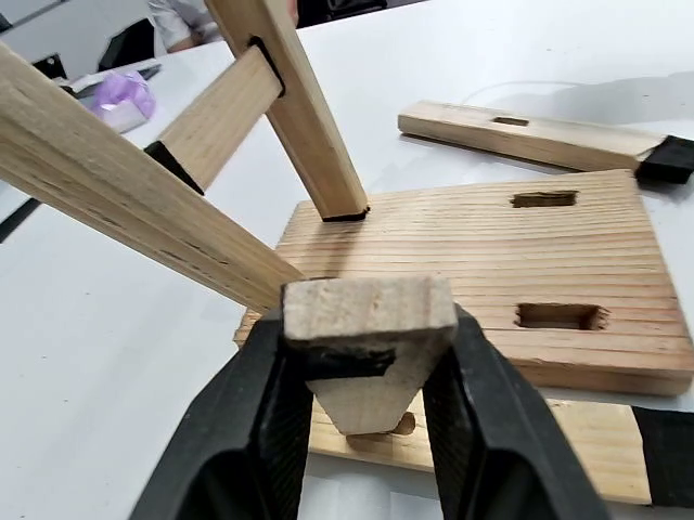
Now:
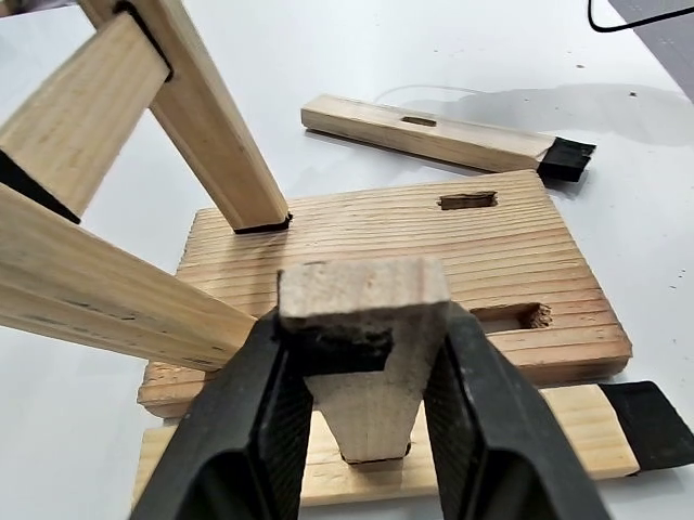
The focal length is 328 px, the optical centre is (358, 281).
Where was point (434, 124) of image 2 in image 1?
[526, 123]
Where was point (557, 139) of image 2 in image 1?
[670, 137]
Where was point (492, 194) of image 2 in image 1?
[573, 193]
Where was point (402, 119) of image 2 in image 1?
[493, 120]
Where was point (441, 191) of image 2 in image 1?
[517, 189]
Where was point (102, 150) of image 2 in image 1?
[228, 149]
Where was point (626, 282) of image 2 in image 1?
out of view
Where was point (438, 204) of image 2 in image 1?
[511, 201]
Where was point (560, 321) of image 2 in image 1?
[618, 326]
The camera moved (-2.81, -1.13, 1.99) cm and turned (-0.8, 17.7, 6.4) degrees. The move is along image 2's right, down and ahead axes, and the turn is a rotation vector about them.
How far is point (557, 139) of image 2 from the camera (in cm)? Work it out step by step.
Match in image 1: (670, 137)
Lens distortion: small
Without the rotation = (670, 137) rotated by (0.8, -17.7, -6.4) degrees = (505, 137)
Shift in x = 505 - 557 = -52 px
Pixels from centre = 505 - 358 = 147 px
Depth = (focal length × move right - pixels from centre × move ahead) / shift = (328 × (-2.81) - 147 × 1.99) / (-52) = (-921.68 - 292.53) / (-52) = -1214.21 / (-52) = 23.4 cm
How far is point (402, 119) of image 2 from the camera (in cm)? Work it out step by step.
Match in image 1: (493, 120)
Lens distortion: small
Without the rotation = (493, 120) rotated by (0.8, -17.7, -6.4) degrees = (368, 117)
Shift in x = 368 - 402 = -34 px
Pixels from centre = 368 - 358 = 10 px
Depth = (focal length × move right - pixels from centre × move ahead) / shift = (328 × (-2.81) - 10 × 1.99) / (-34) = (-921.68 - 19.9) / (-34) = -941.58 / (-34) = 27.7 cm
